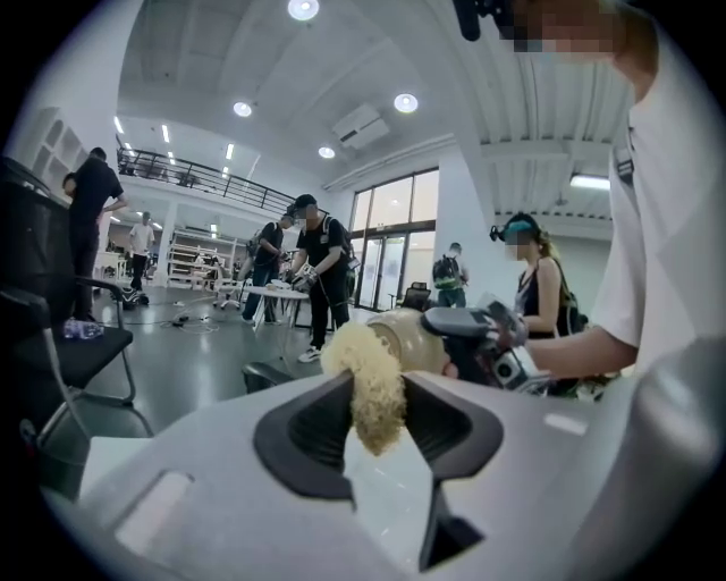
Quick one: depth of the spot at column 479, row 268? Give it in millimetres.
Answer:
3286mm or so.
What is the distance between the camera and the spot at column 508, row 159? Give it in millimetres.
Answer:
Roughly 1457mm.
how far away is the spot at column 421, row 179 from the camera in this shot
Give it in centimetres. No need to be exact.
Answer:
Roughly 476cm.
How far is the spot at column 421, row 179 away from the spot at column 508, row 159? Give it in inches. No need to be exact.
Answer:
roughly 148in
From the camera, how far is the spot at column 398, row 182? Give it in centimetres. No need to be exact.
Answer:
Depth: 533cm.
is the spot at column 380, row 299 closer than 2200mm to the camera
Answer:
no
